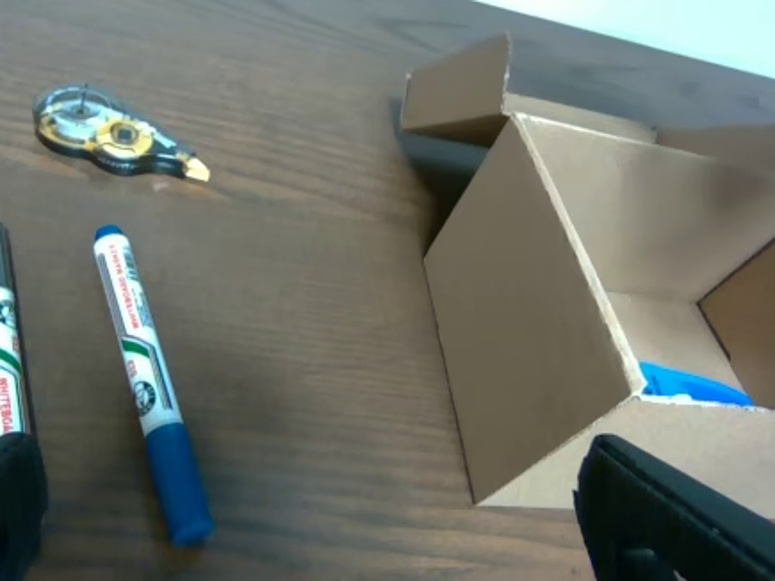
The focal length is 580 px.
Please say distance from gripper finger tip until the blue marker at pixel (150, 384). Approx. 13.4 cm.
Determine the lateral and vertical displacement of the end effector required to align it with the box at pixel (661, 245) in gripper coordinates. 19.8 cm right / 6.1 cm down.
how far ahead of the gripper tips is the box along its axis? Approx. 22.2 cm.
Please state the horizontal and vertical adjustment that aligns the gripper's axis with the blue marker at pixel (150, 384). 5.8 cm left / 6.4 cm down.
